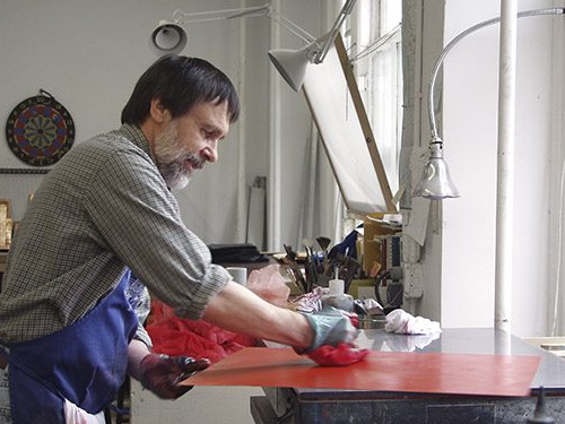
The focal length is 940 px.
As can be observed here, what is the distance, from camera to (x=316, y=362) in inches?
67.6

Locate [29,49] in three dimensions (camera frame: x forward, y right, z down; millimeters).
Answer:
(6438, -1724, -1111)

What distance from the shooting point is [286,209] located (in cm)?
649

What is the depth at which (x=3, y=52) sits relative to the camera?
642cm

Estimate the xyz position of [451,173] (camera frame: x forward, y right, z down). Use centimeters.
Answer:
(283, 51, -11)

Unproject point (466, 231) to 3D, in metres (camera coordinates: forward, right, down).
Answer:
(2.82, 0.55, 0.06)

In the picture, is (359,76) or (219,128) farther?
(359,76)

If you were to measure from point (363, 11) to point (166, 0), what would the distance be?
181cm

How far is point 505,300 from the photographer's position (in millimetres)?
2469

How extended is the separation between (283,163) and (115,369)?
4554 millimetres

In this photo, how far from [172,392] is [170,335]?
48.2 inches

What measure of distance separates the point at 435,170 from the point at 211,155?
76 cm

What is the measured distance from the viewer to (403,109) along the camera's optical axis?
3.33 metres

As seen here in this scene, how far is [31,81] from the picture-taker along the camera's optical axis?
6.44 m

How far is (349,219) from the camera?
219 inches

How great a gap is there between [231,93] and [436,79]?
108 cm

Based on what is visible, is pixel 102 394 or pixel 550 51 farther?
pixel 550 51

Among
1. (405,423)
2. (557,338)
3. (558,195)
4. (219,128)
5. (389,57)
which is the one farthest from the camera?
(389,57)

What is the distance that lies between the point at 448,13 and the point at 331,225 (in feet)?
10.3

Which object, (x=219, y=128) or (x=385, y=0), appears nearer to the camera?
(x=219, y=128)

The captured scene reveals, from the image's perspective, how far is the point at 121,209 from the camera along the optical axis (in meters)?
1.67

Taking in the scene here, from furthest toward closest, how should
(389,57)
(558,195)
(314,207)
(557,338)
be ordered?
(314,207), (389,57), (558,195), (557,338)

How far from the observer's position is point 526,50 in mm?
2808
